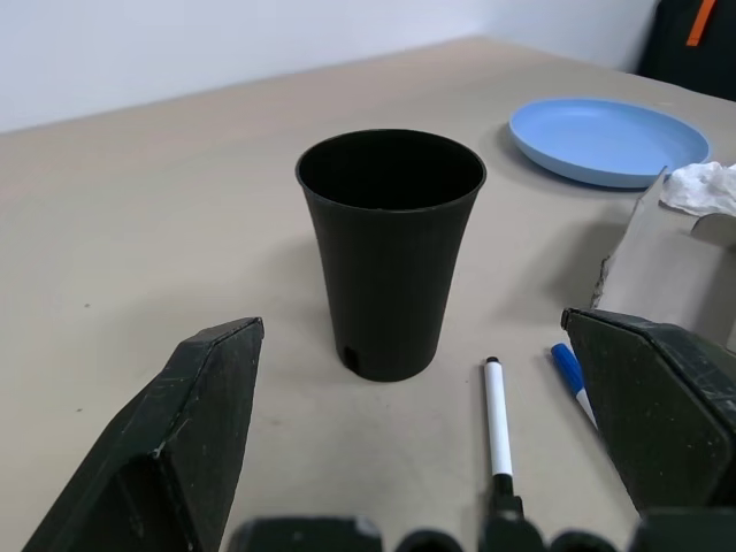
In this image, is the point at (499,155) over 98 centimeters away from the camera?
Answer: No.
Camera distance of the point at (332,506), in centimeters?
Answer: Estimated at 18.2 centimeters.
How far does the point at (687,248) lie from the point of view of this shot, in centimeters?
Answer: Estimated at 31.0 centimeters.
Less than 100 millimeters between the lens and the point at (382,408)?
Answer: No.
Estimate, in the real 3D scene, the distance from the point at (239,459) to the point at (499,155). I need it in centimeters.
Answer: Roughly 38.8 centimeters in a straight line.
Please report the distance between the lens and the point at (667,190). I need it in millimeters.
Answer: 361 millimeters, roughly.
